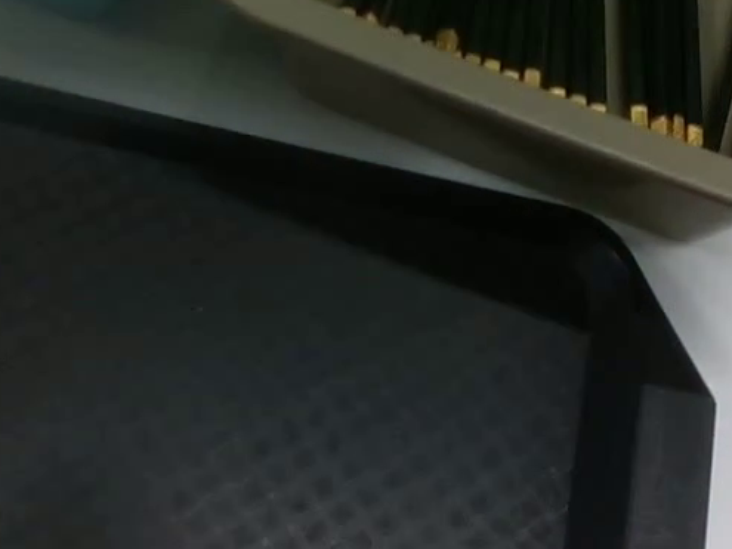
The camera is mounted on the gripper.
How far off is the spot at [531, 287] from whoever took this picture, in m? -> 0.478
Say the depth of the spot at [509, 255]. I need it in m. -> 0.481
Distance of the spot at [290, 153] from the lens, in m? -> 0.479
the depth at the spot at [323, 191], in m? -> 0.482
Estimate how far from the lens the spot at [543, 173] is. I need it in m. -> 0.477
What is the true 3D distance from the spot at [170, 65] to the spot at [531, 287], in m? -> 0.157
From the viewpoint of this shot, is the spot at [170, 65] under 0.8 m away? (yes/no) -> Yes
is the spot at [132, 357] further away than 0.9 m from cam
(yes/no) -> No
